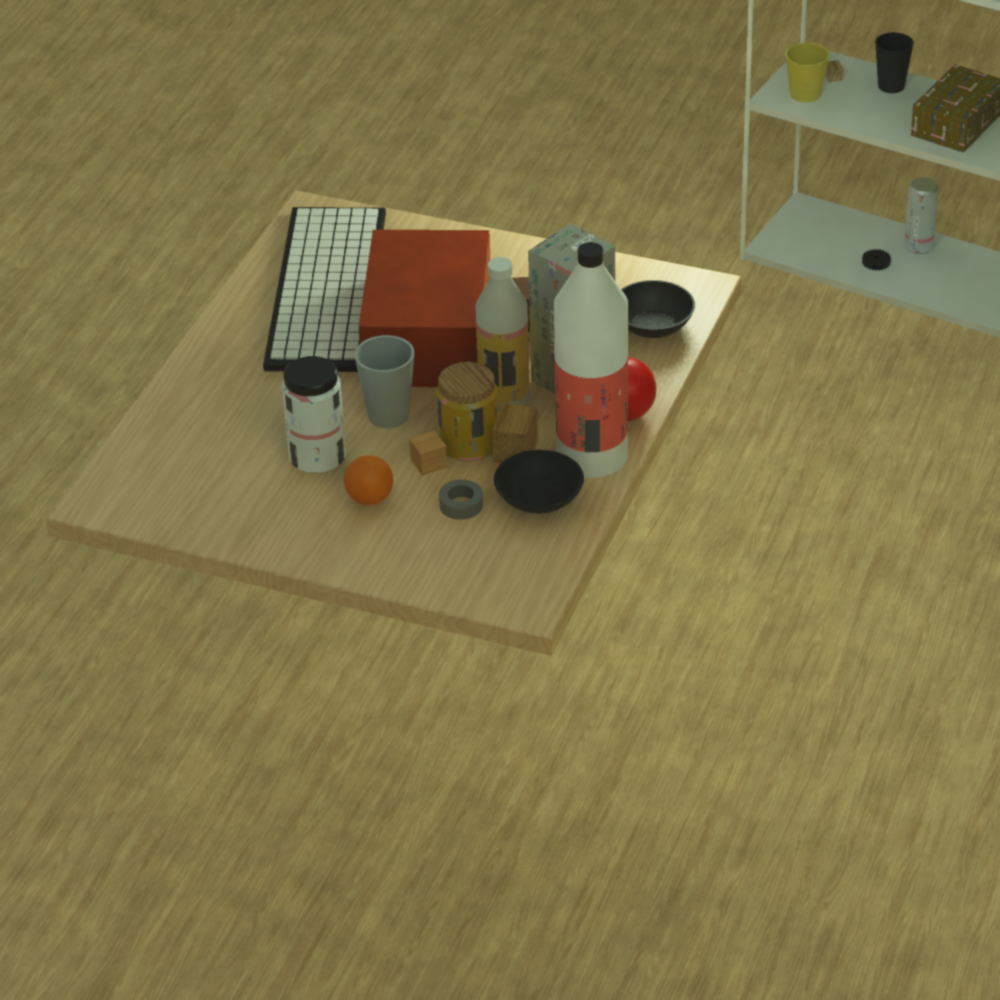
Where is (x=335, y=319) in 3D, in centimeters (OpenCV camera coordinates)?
(-21.6, -23.7, 370.8)

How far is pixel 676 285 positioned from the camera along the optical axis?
3714 millimetres

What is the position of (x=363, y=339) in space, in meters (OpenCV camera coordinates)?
(-0.173, -0.203, 3.574)

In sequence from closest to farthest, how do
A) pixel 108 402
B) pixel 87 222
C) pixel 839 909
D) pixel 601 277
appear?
pixel 601 277 → pixel 839 909 → pixel 108 402 → pixel 87 222

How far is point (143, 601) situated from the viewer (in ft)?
14.525

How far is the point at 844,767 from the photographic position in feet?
13.487

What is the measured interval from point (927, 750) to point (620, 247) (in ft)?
4.433

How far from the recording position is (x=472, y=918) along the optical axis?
390.9 centimetres

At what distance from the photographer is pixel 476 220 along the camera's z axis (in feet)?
17.064

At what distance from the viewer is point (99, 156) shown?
5.399m

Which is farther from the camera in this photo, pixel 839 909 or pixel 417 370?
pixel 839 909

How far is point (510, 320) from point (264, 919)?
97.3cm

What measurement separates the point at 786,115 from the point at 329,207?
3.976ft

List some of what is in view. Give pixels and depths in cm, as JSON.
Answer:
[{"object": "jar", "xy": [467, 410], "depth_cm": 344.4}]

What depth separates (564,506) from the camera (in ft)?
11.175

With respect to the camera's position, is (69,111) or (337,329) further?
(69,111)

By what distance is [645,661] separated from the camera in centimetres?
429.2

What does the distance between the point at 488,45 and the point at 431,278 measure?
2129mm
